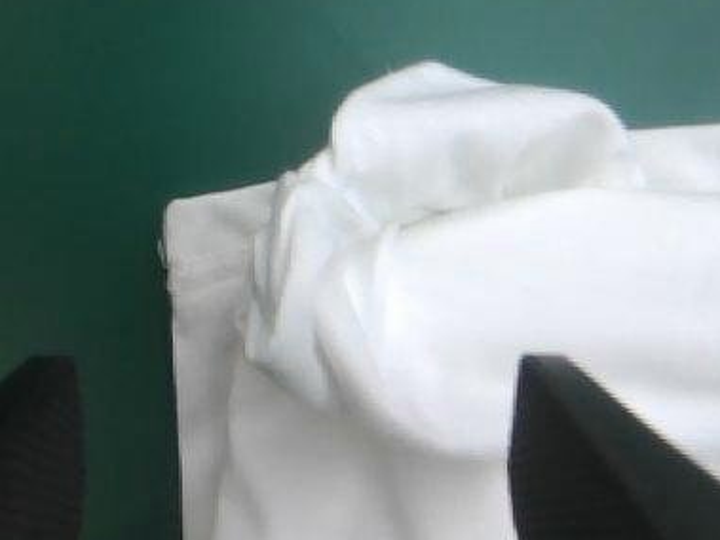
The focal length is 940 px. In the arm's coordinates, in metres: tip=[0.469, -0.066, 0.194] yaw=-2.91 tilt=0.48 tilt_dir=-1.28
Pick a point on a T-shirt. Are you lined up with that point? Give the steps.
T-shirt: at (492, 259)
Where the gripper would land: (317, 353)
Gap right in the image ~ 0.046 m
Gap up in the image ~ 0.023 m
Image right, in the arm's axes = (cos(yaw), sin(yaw)) = (cos(-2.91), sin(-2.91)) = (-0.973, -0.230)
Image up, in the arm's axes = (-sin(yaw), cos(yaw)) = (0.230, -0.973)
Move = gap right * image right + gap up * image up = 0.046 * (-0.973, -0.230) + 0.023 * (0.230, -0.973) = (-0.039, -0.033) m
Target = tip + move = (0.469, -0.066) + (-0.039, -0.033) = (0.430, -0.099) m
Distance to move = sqrt((-0.039)**2 + (-0.033)**2) = 0.051 m
Lined up (within 0.02 m)? 0.051 >= 0.02, so no
